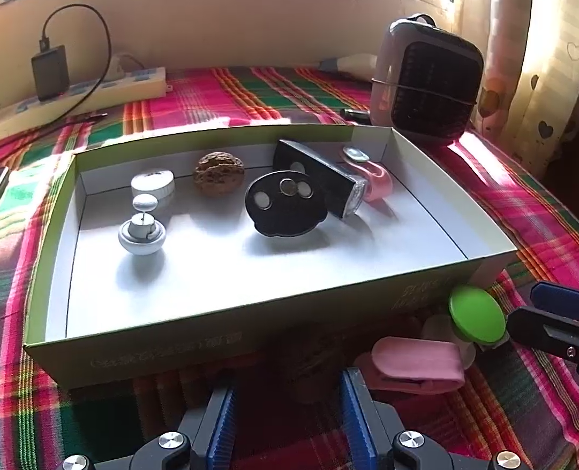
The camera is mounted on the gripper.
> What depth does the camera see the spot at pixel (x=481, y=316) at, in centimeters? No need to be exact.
About 13 centimeters.
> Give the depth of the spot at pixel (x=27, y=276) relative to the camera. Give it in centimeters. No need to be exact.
About 15 centimeters.
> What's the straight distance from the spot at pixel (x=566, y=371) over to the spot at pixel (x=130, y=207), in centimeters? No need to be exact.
About 30 centimeters.
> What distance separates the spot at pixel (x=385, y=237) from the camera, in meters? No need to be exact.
About 0.20 meters.
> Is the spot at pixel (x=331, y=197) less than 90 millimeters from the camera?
No.
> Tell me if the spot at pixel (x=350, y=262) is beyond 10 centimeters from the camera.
Yes.
